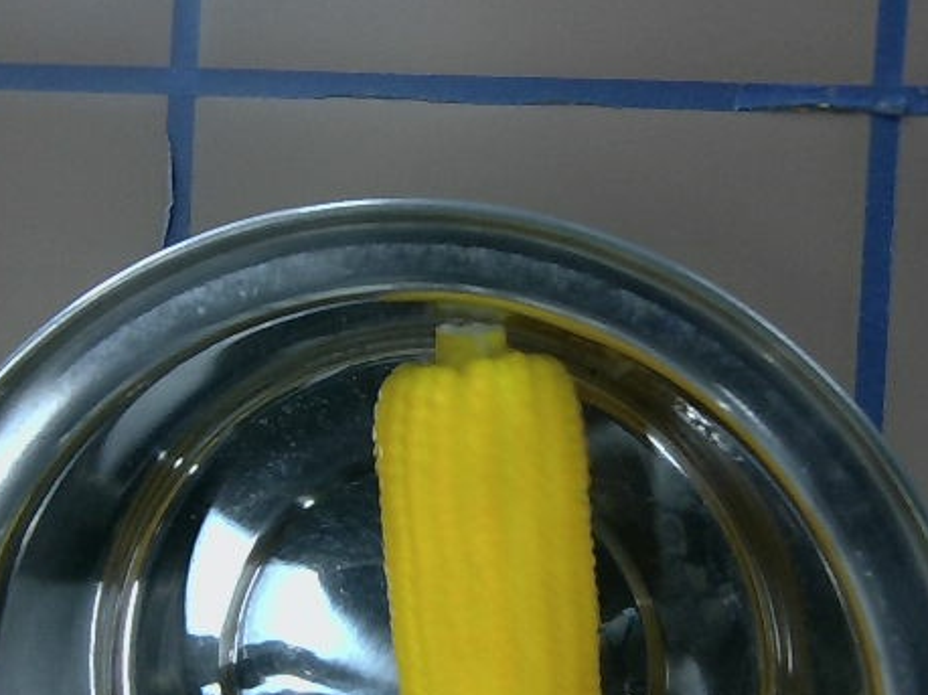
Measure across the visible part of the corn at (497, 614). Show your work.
Physical size ≈ 5.3 cm
Edge pixels: (391, 623), (597, 607)
Size in pixels = √((597 − 391)² + (623 − 607)²) = 207 px
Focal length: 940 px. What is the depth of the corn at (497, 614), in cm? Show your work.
Depth = focal length × physical size ÷ size in pixels = 940 × 5.3 ÷ 207 = 24.1 cm
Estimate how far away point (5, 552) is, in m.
0.210
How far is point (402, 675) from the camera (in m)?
0.246
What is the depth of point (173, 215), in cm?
33.4
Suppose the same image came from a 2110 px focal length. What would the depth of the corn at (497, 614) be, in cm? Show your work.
Depth = focal length × physical size ÷ size in pixels = 2110 × 5.3 ÷ 207 = 54.0 cm
